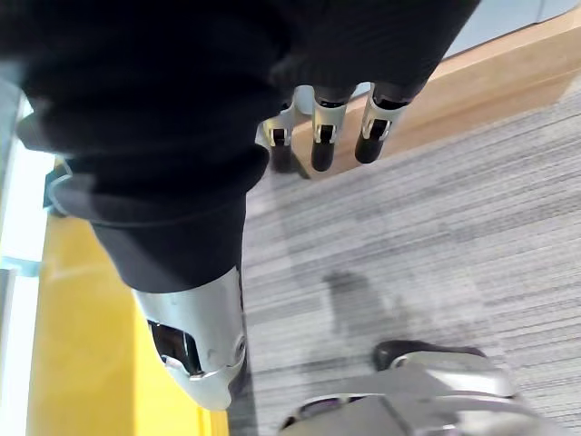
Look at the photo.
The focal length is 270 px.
Question: Does point <331, 141> appear deeper in the image than the floor at <437, 235>?
Answer: No.

Question: How long would a straight line from the floor at <437, 235> to point <553, 388> be in cm?
Answer: 29.8 cm.

Question: Point <444, 322> is how far from point <241, 213> in cm?
Answer: 57.0 cm.

Question: Pick the farther one: point <210, 272> or point <487, 201>.
Answer: Point <487, 201>.

Question: Is the separation between point <444, 322> and the camera under 110 cm?
Answer: Yes.

Question: State how much farther from the camera point <553, 388> is than point <241, 213>. Answer in cm.
Answer: 36.4 cm.

Question: What's the distance to point <535, 97> from the camera position in cm?
Answer: 52.2 cm.

